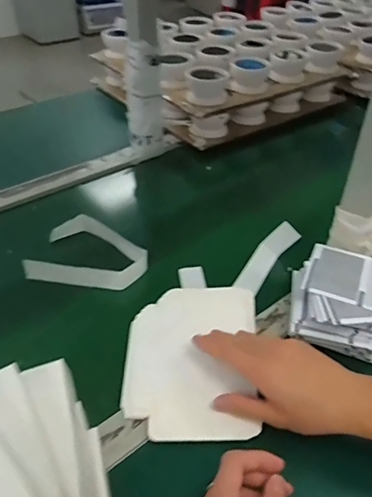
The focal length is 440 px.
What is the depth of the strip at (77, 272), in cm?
60.0
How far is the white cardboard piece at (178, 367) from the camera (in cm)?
48.1
